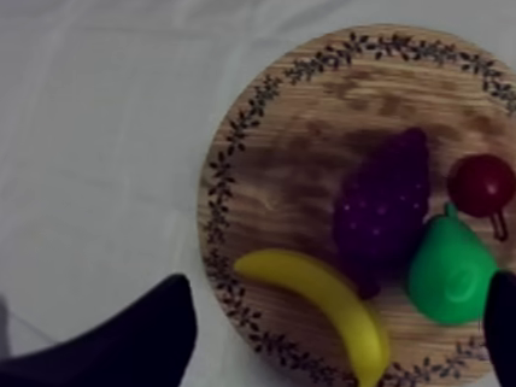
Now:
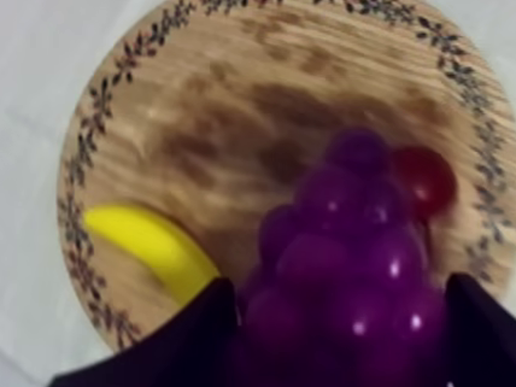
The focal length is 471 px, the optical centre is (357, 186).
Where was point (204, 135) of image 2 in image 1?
[315, 182]
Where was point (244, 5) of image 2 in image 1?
[321, 71]
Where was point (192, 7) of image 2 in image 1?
[279, 81]
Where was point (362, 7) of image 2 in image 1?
[415, 55]
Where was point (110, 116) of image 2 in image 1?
[233, 181]
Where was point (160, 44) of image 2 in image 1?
[260, 115]
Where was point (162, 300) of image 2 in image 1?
[313, 319]
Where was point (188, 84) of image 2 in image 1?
[292, 144]
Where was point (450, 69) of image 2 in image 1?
[493, 89]
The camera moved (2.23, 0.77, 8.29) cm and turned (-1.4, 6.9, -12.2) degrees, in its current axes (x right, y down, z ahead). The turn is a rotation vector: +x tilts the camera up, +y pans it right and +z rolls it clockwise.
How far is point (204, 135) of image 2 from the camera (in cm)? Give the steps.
Match in image 1: (315, 182)
Lens distortion: too large to triangulate
Depth by eye: about 28.7 cm
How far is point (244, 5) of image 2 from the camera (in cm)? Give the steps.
Match in image 1: (321, 71)
Lens distortion: too large to triangulate
Depth by eye: about 29.2 cm
